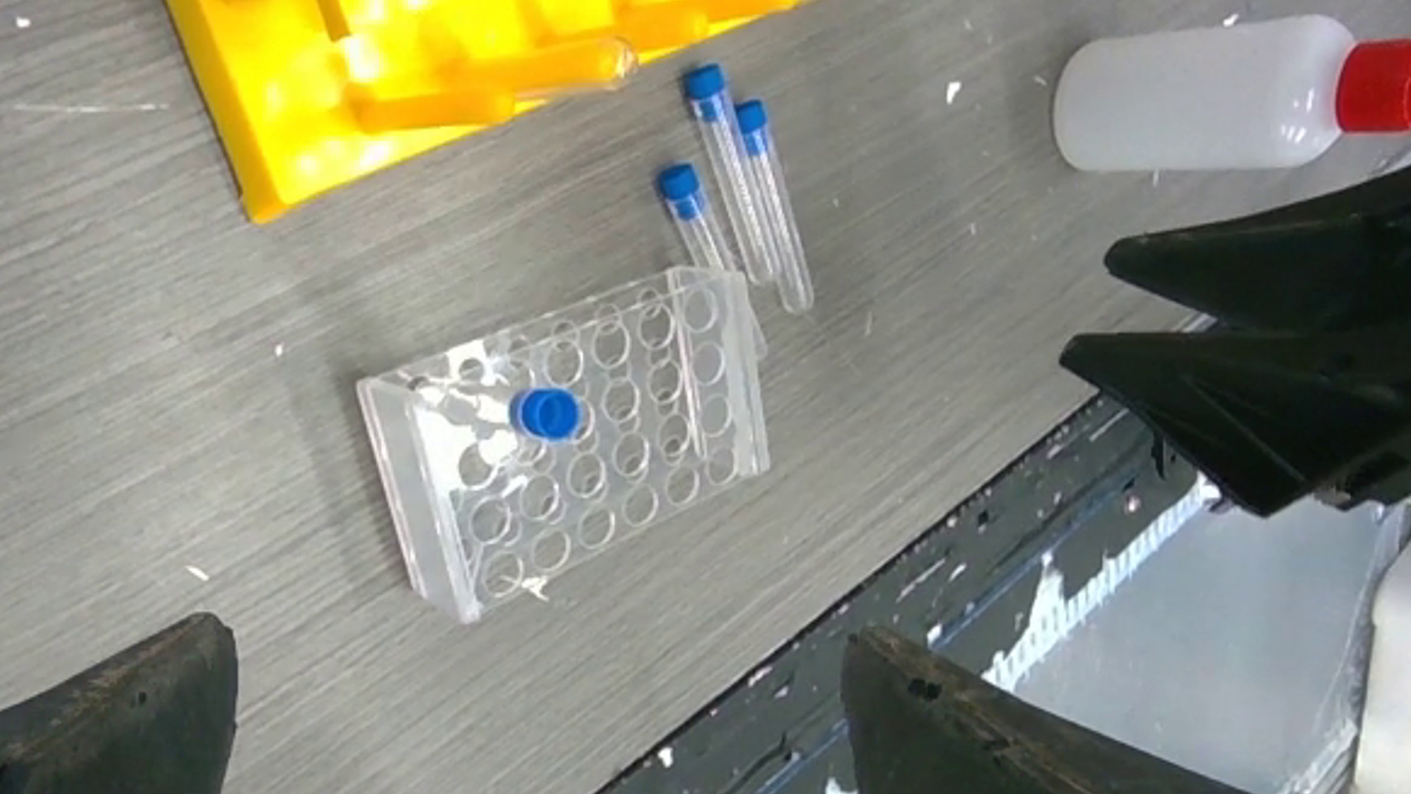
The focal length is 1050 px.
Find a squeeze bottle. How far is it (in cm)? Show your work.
Position in the image: (1208, 98)
Endpoints: (1261, 23), (1291, 166)
Apparent size = sqrt((1291 - 1261)^2 + (166 - 23)^2) = 146 px
Physical size: about 5.9 cm
Depth = focal length * physical size / apparent size = 1050 * 5.9 / 146 = 42.4 cm
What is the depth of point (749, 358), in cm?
37.4
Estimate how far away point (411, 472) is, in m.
0.32
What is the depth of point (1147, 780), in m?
0.09
